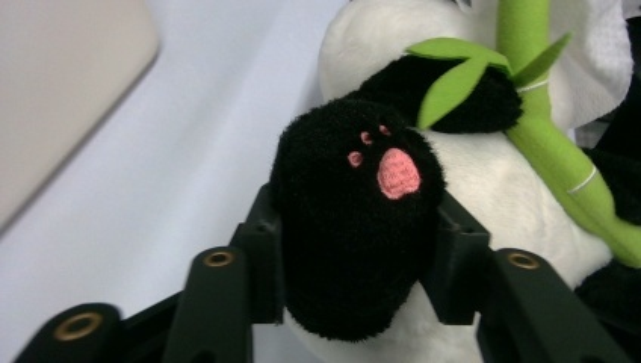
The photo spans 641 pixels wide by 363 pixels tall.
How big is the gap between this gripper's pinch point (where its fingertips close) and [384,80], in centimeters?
5.8

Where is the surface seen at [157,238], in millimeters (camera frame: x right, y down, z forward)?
(-104, 36, 209)

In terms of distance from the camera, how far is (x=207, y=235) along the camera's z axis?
21.1 centimetres

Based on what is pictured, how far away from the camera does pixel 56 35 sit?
18.9cm

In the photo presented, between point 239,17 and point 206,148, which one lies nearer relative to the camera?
point 206,148

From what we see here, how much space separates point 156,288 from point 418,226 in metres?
0.175

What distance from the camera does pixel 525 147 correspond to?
13.6 cm

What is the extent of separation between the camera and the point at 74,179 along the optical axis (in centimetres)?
22.6

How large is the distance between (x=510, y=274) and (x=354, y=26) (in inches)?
5.48

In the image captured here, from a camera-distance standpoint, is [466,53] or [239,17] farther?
[239,17]

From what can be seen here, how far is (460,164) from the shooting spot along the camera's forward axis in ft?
0.424

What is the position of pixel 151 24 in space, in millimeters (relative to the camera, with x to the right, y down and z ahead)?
(-132, -122, 254)

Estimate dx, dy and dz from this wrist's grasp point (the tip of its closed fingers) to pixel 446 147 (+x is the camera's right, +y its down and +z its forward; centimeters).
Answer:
(4.1, -2.1, 1.9)

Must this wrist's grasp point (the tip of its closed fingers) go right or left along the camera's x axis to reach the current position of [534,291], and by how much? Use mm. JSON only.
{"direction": "right", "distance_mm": 28}

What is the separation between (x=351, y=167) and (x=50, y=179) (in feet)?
0.792

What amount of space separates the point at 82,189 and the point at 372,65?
20.8 centimetres

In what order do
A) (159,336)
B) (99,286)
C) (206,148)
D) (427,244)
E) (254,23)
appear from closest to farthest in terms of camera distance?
(159,336), (427,244), (99,286), (206,148), (254,23)

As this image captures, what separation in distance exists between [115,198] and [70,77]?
3.20 inches

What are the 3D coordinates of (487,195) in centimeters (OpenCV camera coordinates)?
(5.6, 0.5, 11.0)

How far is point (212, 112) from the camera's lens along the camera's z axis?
0.829 ft

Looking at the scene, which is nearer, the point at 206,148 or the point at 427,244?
the point at 427,244

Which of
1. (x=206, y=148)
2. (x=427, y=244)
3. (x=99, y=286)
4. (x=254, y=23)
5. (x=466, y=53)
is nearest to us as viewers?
(x=427, y=244)

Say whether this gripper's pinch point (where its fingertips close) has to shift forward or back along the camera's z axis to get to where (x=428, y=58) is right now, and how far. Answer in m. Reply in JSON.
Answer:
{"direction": "forward", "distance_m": 0.020}

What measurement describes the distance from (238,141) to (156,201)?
0.228ft

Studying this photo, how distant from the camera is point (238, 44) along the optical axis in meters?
0.283

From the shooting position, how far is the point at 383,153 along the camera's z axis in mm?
84

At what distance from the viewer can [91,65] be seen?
217mm
